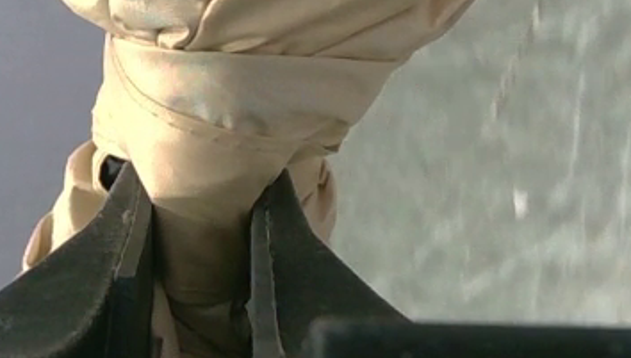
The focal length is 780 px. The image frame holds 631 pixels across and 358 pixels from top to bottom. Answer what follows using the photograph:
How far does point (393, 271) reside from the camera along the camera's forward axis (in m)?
0.571

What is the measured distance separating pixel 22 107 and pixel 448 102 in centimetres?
38.1

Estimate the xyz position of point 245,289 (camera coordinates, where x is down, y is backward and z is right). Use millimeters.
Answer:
(17, -125, -11)

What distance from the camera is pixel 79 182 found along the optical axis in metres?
0.161

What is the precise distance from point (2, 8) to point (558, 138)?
466 millimetres

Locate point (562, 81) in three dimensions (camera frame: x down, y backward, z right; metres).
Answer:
(-0.064, -0.507, 0.157)

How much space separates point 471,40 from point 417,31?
1.532ft

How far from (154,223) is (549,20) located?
464 mm

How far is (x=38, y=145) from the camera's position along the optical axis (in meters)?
0.703

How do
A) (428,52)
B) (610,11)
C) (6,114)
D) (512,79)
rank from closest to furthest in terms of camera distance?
(610,11) → (512,79) → (428,52) → (6,114)

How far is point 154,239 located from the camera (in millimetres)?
111

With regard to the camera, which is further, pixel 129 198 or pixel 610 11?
pixel 610 11

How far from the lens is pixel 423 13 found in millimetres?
118

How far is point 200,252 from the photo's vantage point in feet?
0.398

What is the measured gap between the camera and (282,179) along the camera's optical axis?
0.126 m

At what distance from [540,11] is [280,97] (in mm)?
460

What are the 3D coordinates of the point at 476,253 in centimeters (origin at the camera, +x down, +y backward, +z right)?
(4.7, -52.4, 10.3)

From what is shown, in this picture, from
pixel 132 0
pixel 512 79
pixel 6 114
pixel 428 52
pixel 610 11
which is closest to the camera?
pixel 132 0

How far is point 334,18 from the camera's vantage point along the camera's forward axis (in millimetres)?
110

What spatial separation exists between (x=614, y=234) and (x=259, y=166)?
15.28 inches

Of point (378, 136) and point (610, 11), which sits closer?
point (610, 11)

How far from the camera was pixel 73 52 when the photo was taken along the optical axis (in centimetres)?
69.7
